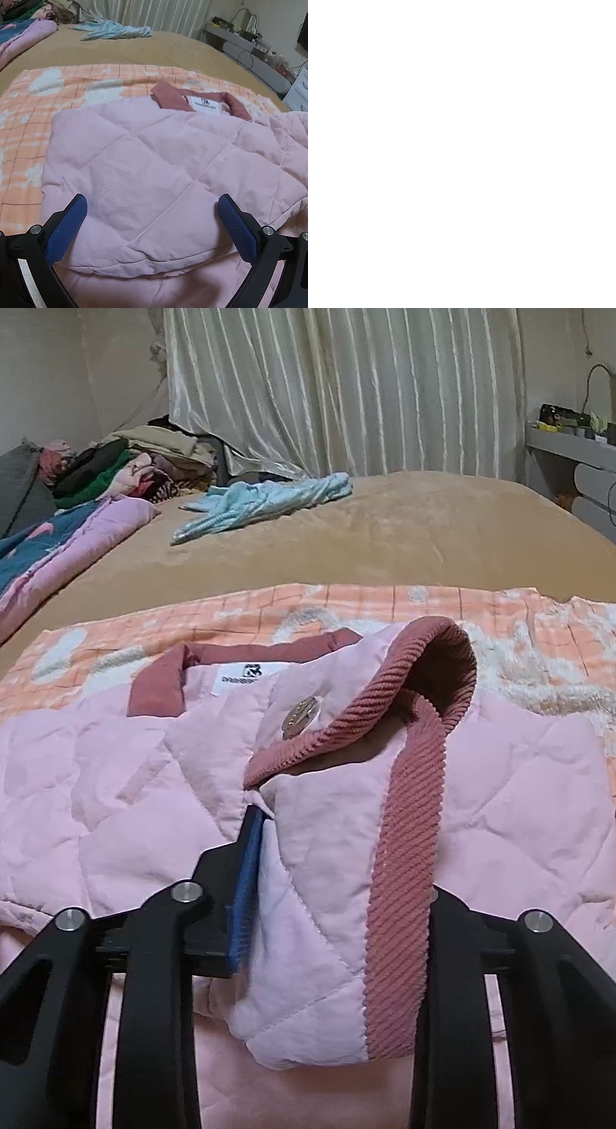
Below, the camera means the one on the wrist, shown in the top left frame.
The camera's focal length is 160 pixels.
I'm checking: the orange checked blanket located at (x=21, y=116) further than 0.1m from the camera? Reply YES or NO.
YES.
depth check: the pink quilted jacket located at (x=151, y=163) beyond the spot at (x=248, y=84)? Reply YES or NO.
NO.
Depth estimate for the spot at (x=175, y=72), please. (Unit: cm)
It's roughly 43.6cm from the lens.
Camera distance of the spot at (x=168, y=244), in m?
The camera is 0.098m from the spot at (x=168, y=244).
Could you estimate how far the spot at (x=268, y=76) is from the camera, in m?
Its depth is about 1.210m.
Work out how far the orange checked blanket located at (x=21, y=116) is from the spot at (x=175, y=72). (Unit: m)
My estimate is 0.419m.
